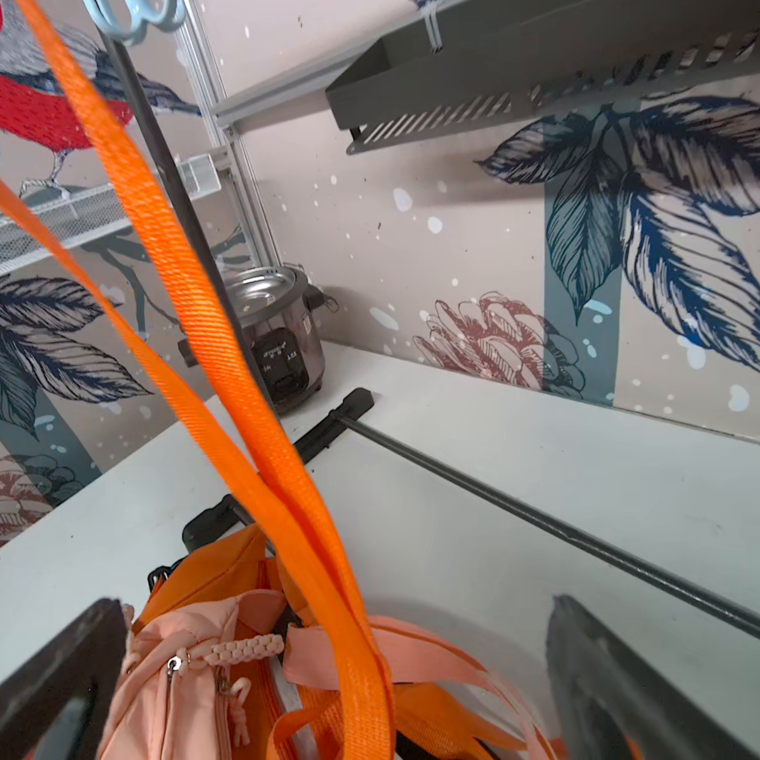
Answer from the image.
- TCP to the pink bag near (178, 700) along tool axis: 11 cm
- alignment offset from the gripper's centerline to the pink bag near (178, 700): 11 cm left, 23 cm down
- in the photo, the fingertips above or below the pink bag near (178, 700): above
